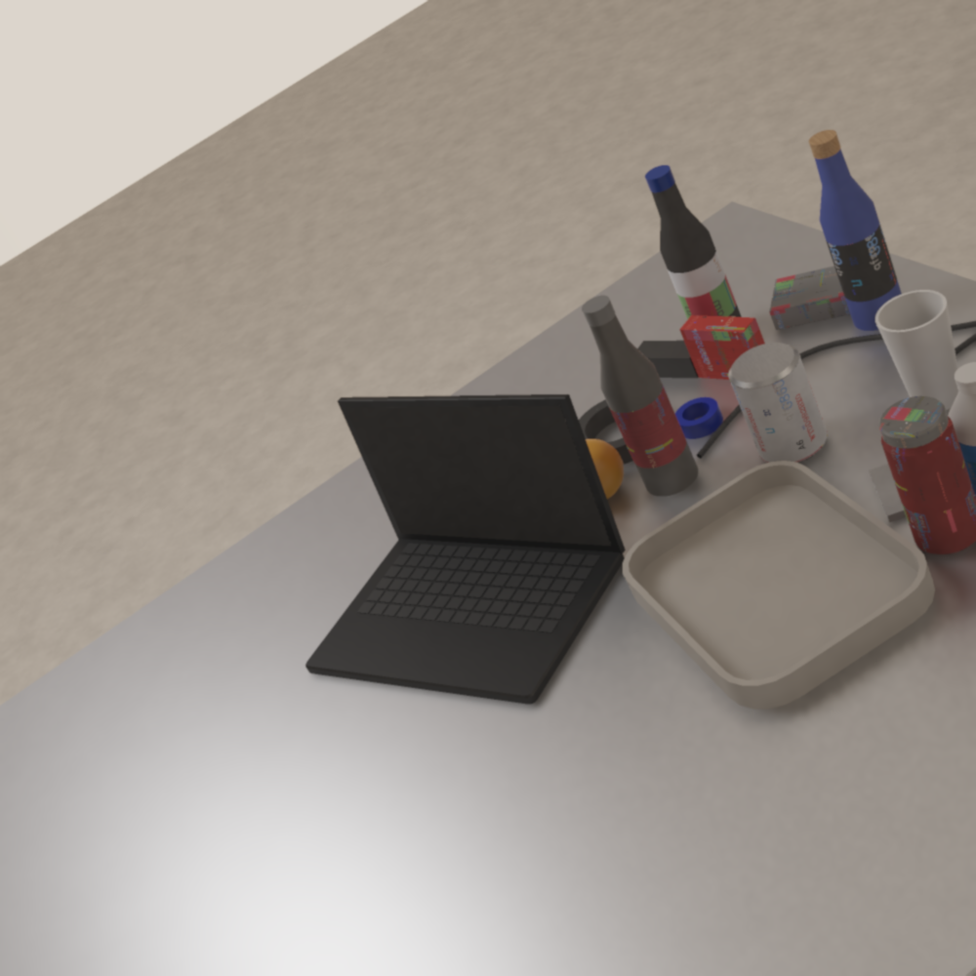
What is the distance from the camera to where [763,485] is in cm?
157.9

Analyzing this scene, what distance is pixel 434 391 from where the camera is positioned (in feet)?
11.66

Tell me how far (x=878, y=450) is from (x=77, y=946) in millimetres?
923

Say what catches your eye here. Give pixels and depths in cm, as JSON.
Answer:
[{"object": "tray", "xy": [777, 583], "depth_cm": 146.5}, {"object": "bottle", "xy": [639, 405], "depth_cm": 158.0}]

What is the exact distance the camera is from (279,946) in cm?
136.6

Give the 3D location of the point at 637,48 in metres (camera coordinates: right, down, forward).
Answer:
(0.456, -1.337, 4.701)

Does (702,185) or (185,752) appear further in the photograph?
(702,185)

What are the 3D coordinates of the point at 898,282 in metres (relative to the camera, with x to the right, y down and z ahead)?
(0.474, -0.237, 1.784)

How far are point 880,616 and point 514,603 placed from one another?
400 mm

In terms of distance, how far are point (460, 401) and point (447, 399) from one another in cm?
1.6

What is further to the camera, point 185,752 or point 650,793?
point 185,752

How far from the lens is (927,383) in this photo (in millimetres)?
1545

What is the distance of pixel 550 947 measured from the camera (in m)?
1.24

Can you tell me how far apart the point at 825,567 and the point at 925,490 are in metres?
0.14

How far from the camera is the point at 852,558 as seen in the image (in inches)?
57.02

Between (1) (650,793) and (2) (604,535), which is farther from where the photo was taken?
(2) (604,535)

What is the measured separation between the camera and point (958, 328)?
166.1 cm

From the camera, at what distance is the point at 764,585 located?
1.47m
